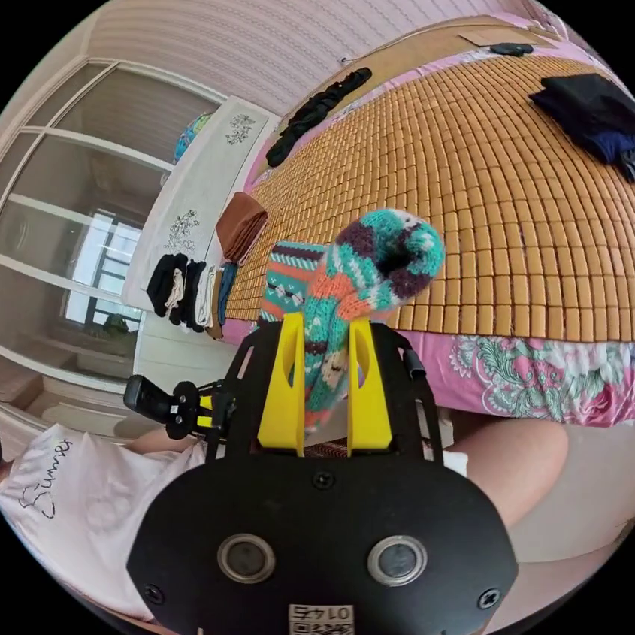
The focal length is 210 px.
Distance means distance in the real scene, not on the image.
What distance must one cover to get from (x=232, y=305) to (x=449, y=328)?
93.8 centimetres

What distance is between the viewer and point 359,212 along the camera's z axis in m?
0.488

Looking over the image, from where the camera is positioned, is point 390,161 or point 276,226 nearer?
point 390,161

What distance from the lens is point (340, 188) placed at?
57.0 centimetres

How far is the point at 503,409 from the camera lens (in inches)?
8.73

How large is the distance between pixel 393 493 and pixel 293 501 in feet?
0.081

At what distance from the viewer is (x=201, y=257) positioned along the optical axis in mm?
1284

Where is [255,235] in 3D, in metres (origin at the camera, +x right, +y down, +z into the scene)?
(-0.294, -0.385, 0.933)

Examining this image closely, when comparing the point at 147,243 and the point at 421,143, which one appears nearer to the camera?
the point at 421,143

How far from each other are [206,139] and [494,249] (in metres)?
1.980

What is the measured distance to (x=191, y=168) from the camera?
116.0cm

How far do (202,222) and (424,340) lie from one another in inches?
60.50

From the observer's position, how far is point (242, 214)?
891 millimetres

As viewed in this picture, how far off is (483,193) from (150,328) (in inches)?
70.53

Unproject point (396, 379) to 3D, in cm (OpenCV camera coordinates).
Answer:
(3.1, 2.4, 7.8)

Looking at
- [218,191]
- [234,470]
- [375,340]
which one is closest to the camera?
[234,470]

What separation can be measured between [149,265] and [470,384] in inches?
63.63

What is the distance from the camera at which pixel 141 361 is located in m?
1.200

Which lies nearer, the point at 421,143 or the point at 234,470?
the point at 234,470

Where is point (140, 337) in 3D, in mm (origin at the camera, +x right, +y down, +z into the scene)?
(-1252, 143, 1187)

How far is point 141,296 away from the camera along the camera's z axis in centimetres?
108.2

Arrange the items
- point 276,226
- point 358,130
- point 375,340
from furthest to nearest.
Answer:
point 276,226
point 358,130
point 375,340

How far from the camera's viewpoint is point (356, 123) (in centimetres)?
59.2
